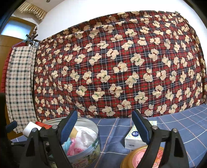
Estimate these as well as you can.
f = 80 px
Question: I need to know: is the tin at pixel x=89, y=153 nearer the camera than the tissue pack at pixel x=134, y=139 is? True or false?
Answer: True.

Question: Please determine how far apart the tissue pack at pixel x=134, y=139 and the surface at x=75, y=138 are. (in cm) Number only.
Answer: 17.7

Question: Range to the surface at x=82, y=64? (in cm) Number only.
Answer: 45.9

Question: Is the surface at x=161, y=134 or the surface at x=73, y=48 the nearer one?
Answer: surface at x=161, y=134

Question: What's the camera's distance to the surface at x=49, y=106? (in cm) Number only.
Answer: 60.0

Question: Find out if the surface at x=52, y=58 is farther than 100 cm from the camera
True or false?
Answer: False.

